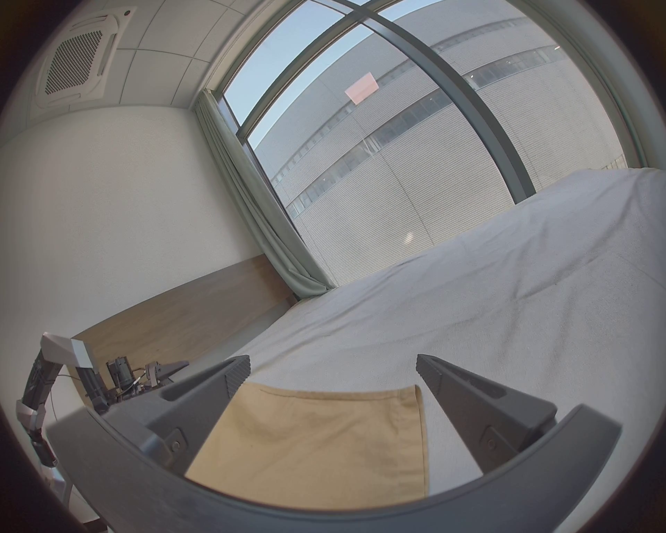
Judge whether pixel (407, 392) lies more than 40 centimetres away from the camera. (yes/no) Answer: no
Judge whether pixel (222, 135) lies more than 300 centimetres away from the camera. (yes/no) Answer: no
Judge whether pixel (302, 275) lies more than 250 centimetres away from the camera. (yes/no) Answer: no
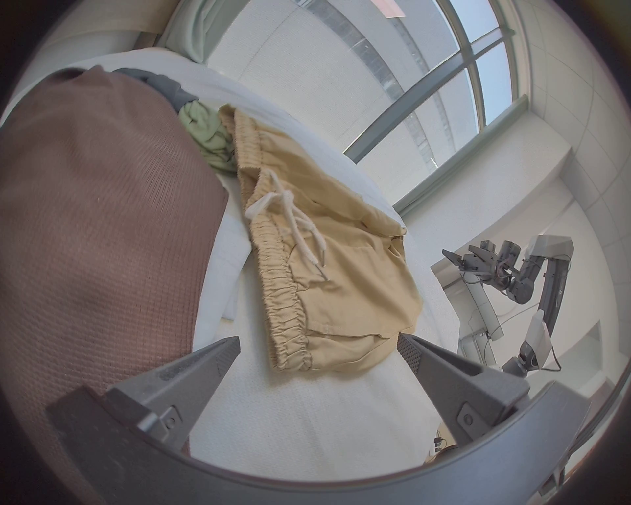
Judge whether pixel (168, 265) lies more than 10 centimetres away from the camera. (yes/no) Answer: no
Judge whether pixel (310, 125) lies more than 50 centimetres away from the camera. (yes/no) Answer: yes
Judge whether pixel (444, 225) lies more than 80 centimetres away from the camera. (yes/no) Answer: yes
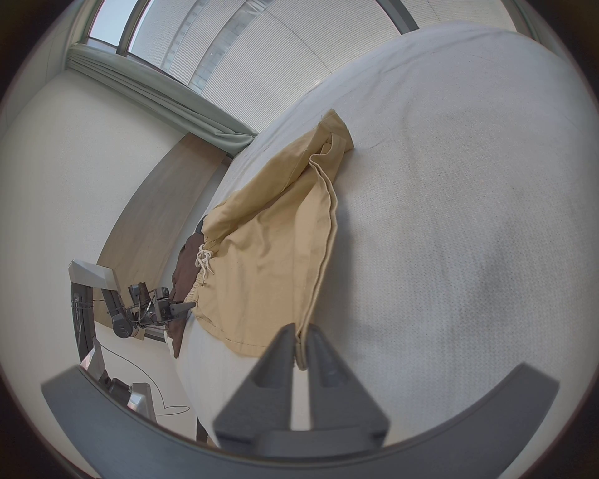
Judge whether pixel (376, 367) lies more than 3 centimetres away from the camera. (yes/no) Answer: yes
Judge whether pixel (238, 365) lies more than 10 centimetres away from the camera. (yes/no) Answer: yes
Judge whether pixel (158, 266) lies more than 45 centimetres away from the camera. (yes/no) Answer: yes
